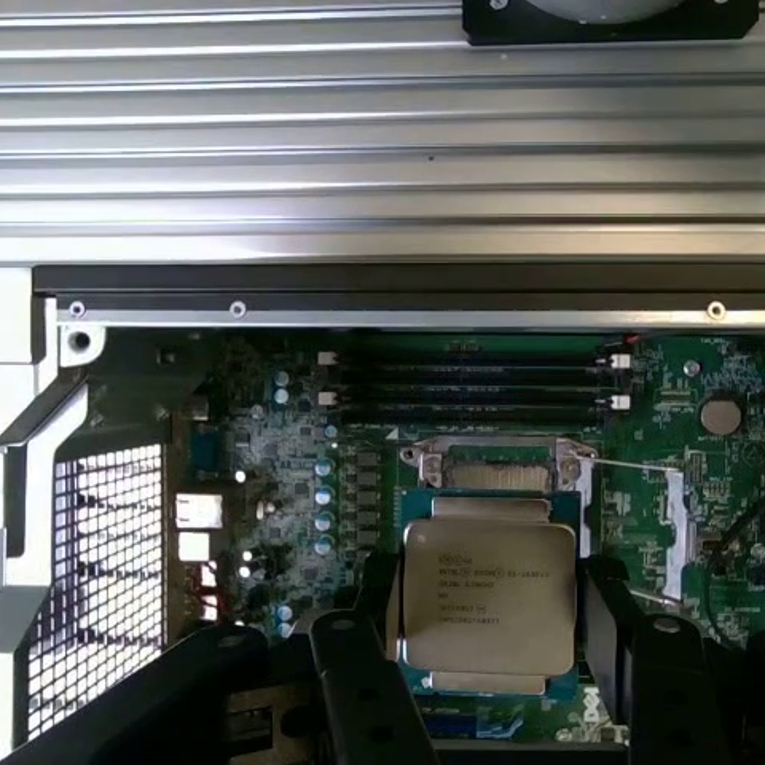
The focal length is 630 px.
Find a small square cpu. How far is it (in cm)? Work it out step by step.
Position in the image: (488, 577)
Edges: (486, 690), (492, 496)
Span in the image = √((492 - 486)² + (690 - 496)²) = 194 px
True span ≈ 4.2 cm
Distance = focal length × true span / span in the image = 630 × 4.2 / 194 = 13.6 cm
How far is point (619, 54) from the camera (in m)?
0.347
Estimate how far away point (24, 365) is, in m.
0.190
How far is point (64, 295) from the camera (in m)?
0.188
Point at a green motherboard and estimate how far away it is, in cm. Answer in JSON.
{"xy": [329, 421], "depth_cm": 32.0}
